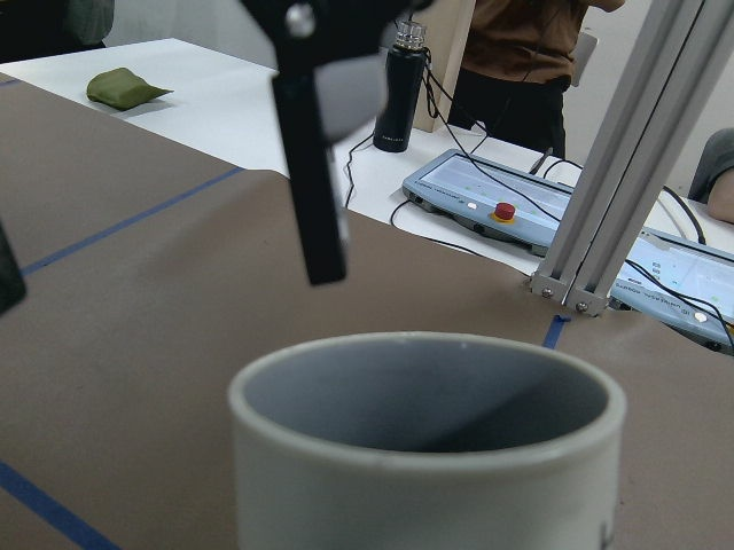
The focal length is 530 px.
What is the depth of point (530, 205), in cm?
84.6
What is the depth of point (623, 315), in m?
0.51
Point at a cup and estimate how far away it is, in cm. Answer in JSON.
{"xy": [391, 440], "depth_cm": 15.3}
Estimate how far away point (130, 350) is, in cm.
38.1
